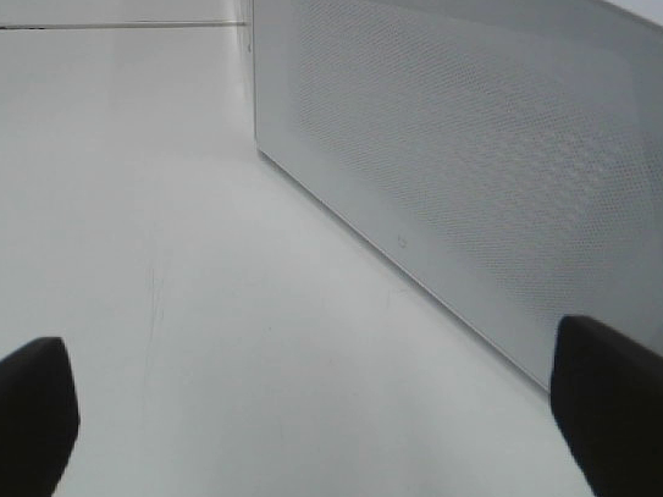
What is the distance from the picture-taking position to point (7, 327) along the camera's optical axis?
41.8cm

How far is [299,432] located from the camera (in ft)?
1.256

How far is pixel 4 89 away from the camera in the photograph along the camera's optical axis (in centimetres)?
58.7

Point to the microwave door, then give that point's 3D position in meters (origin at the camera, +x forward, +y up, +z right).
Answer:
[479, 164], at (0.348, 0.049, 0.085)

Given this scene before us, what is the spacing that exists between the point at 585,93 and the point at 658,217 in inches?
2.60

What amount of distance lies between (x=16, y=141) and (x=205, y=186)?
18.3 cm

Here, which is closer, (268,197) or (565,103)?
(565,103)

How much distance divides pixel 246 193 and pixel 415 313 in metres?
0.179

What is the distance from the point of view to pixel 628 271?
309 mm

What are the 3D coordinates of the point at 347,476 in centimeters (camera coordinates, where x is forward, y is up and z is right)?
(36.8, -13.6, 0.9)

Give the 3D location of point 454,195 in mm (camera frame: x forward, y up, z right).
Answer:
(377, 33, 77)

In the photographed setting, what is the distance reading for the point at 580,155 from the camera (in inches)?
11.63

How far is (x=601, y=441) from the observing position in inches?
4.26

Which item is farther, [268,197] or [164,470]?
[268,197]

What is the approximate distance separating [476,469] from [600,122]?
217 millimetres

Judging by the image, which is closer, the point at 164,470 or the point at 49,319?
the point at 164,470

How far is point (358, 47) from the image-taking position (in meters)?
0.375

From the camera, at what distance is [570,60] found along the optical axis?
0.274 meters
